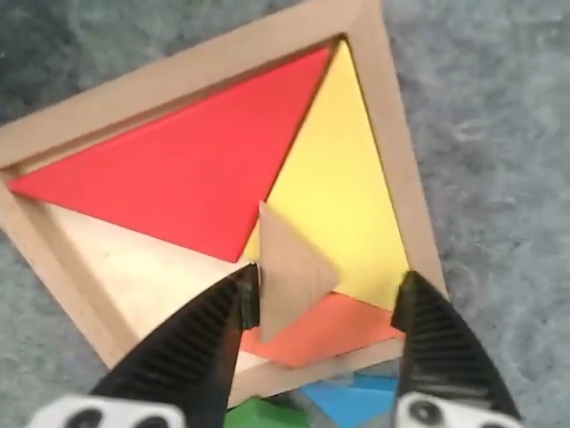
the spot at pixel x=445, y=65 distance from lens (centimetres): 11.7
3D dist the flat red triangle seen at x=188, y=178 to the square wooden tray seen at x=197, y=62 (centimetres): 3.1
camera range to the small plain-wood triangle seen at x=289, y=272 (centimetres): 12.3
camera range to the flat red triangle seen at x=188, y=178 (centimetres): 11.5
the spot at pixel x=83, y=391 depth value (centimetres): 15.4
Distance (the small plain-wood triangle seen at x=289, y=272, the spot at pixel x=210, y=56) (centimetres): 6.5
